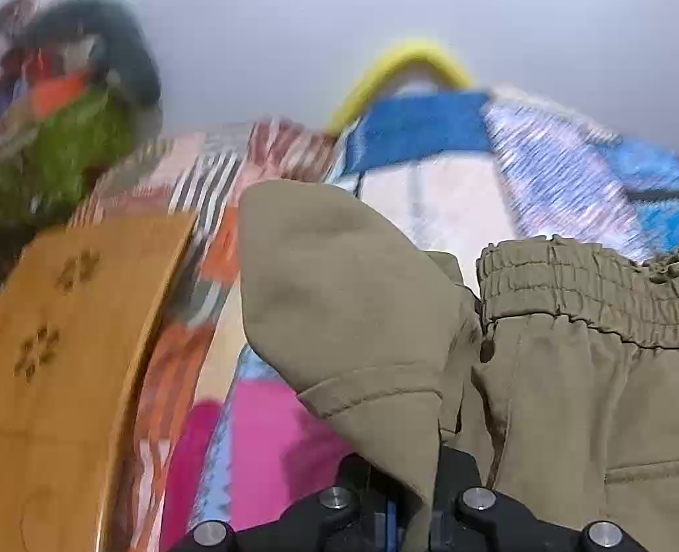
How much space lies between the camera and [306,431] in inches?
9.43

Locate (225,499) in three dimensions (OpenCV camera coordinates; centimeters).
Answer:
(-7.4, 13.1, 21.2)

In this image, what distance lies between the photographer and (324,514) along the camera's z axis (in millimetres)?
71

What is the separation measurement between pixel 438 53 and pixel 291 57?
465mm

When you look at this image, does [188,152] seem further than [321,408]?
Yes

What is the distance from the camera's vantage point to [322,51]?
1.154 metres

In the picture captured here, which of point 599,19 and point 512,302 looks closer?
point 512,302

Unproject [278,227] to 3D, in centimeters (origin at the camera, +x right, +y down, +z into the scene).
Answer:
(-1.6, -1.3, 10.5)

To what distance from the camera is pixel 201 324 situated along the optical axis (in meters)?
0.469

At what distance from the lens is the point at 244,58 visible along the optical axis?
1167 millimetres

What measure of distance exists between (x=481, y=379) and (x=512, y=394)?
13 mm

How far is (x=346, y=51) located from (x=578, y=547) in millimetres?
1335

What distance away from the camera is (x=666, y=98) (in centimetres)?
107.1

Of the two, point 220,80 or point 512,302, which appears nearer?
point 512,302

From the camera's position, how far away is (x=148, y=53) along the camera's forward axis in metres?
1.107

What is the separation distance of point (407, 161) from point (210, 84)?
105.1 cm

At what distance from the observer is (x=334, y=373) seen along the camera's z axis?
88 mm

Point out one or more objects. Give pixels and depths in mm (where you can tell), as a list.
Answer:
- folded pink garment [274, 446]: 235 mm
- patchwork bed quilt [592, 188]: 403 mm
- khaki pants [638, 406]
- wooden board [49, 367]
